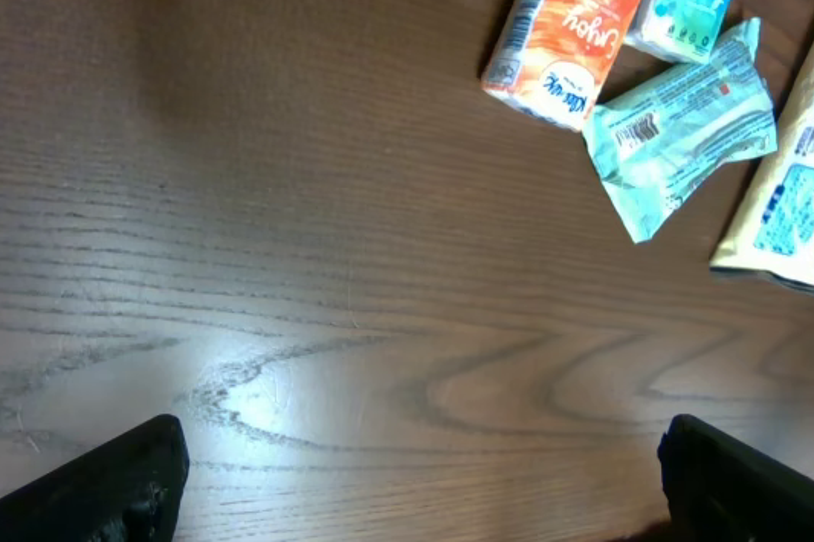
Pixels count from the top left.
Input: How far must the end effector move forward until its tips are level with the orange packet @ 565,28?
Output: 0.173 metres
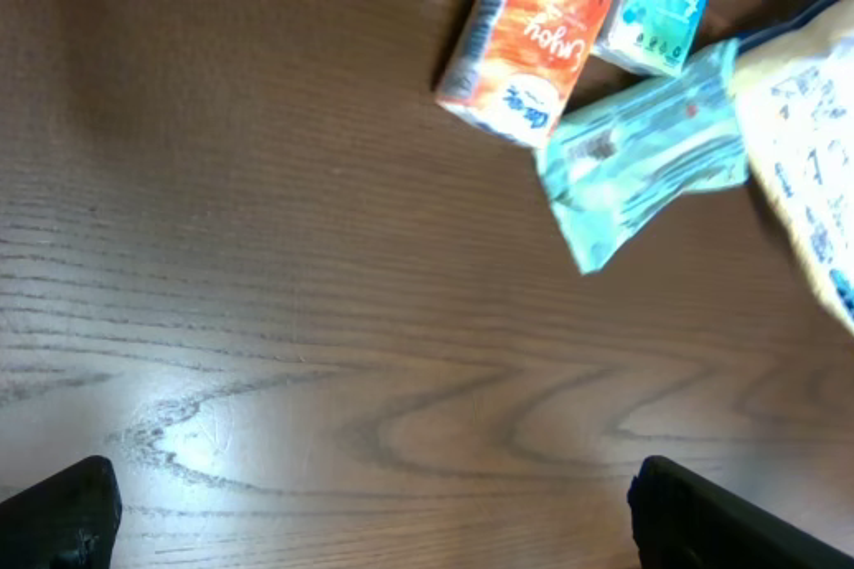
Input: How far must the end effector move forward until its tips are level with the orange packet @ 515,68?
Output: 0.169 metres
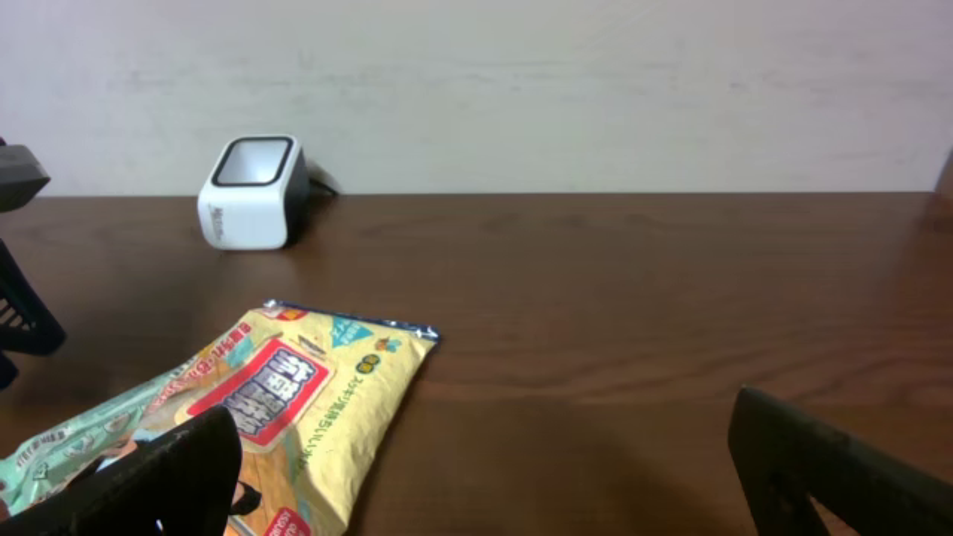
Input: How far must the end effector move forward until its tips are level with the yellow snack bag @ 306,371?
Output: 0.166 metres
